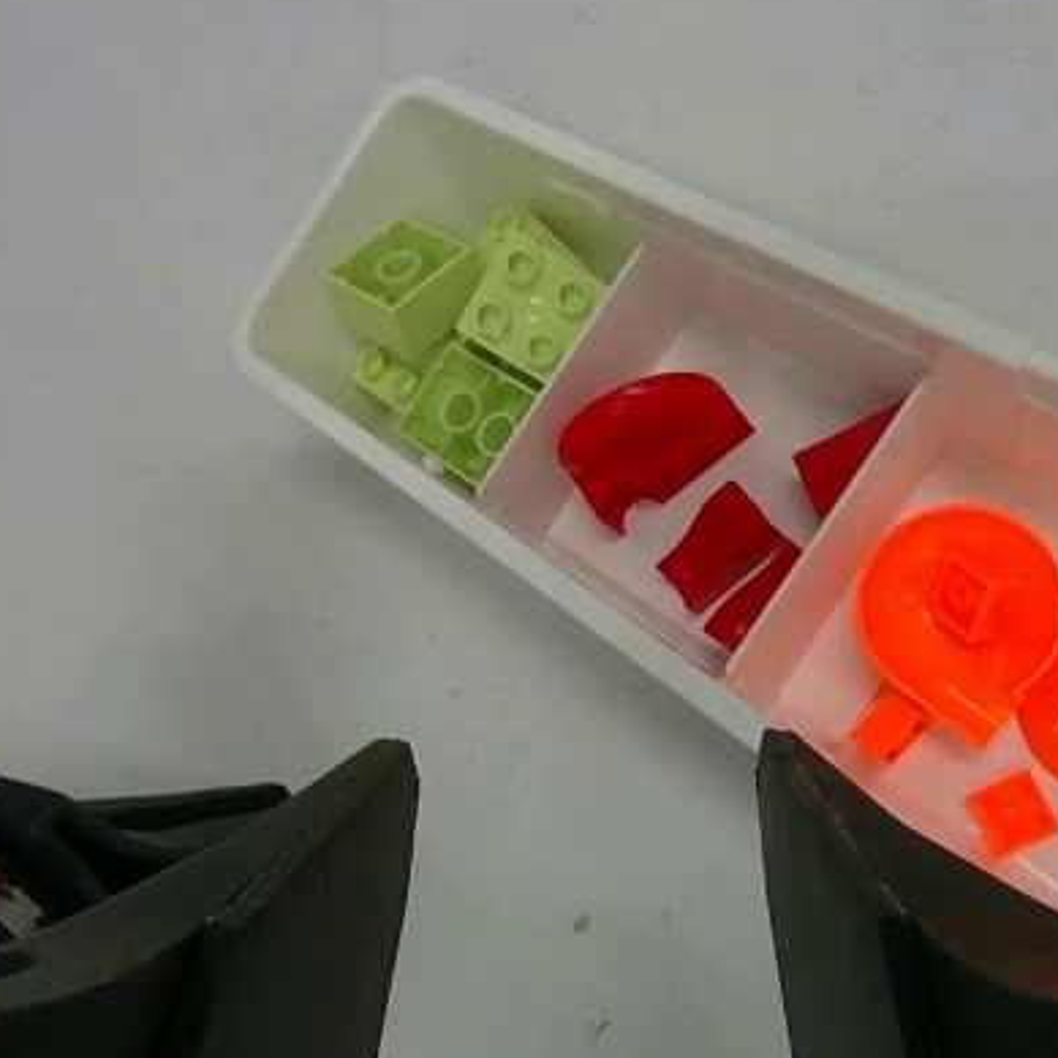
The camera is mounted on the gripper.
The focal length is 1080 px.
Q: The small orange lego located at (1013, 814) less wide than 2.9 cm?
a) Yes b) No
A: a)
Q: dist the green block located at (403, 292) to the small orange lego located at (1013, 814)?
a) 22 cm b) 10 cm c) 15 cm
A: a)
